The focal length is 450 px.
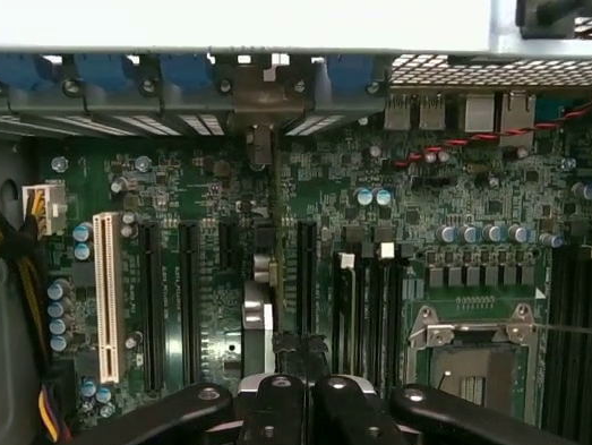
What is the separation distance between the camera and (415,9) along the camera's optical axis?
8.2 cm

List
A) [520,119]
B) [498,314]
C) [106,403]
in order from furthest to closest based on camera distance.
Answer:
1. [498,314]
2. [106,403]
3. [520,119]

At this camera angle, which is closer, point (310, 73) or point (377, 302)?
point (310, 73)

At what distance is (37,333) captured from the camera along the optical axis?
219mm

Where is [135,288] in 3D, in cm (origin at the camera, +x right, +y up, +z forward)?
(-8.4, -3.4, 23.0)

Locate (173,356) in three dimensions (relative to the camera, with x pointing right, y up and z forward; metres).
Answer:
(-0.066, -0.072, 0.237)

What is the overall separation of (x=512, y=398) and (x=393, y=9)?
9.92 inches

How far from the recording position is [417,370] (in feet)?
0.83

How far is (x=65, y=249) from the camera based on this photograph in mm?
224

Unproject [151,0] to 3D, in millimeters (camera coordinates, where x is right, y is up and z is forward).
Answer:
(-26, 39, 77)

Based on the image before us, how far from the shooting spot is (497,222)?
0.820 ft

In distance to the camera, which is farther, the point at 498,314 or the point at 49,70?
the point at 498,314

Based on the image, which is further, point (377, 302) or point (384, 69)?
point (377, 302)

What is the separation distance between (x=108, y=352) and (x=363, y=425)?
17.1 cm

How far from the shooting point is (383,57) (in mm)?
117

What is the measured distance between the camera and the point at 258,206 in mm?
233

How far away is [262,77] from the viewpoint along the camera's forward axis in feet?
0.39

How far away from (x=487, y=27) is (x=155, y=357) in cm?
21.3

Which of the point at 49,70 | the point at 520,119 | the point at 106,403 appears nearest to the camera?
the point at 49,70

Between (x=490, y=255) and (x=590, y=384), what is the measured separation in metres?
0.10

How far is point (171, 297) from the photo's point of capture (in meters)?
0.23

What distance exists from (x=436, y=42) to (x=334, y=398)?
3.09 inches
